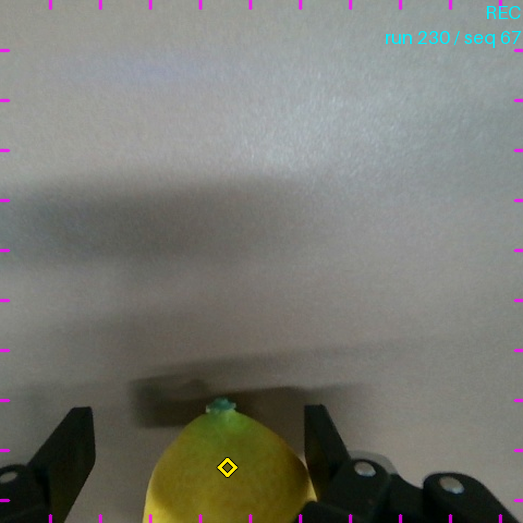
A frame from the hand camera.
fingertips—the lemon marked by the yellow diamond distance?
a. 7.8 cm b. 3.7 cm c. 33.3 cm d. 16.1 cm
b
